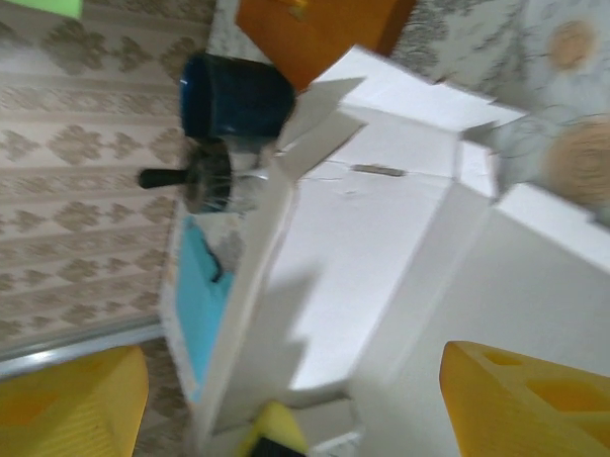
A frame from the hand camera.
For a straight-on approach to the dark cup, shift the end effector four centimetres left and two centimetres up.
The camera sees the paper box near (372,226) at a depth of twenty-three centimetres.
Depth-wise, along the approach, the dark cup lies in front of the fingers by twenty-eight centimetres.
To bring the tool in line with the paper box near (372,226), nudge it right.
